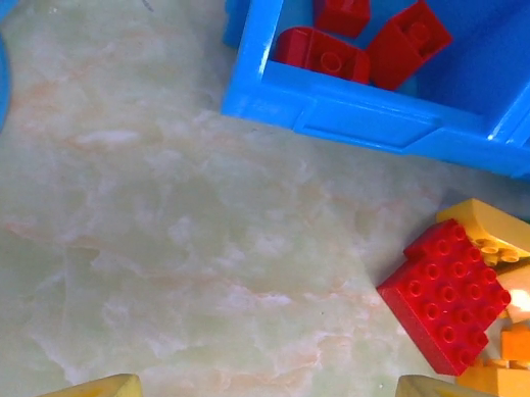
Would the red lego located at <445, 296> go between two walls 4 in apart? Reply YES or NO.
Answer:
YES.
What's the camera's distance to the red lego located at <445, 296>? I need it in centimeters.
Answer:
22.9 cm.
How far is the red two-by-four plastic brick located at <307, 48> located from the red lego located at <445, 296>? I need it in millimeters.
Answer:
163 mm.
